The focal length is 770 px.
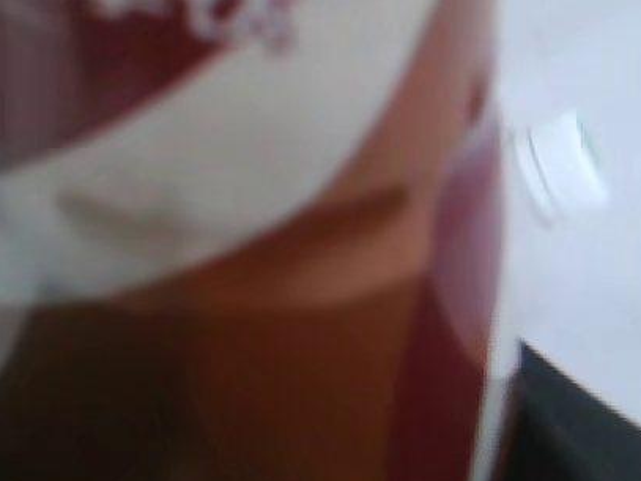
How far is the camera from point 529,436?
0.280 feet

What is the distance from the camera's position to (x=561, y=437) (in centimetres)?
8.3

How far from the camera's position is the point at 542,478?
0.082 m

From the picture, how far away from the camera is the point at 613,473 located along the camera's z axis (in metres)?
0.077

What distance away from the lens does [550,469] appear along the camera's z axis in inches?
3.15

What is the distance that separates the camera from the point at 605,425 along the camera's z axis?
0.086 meters
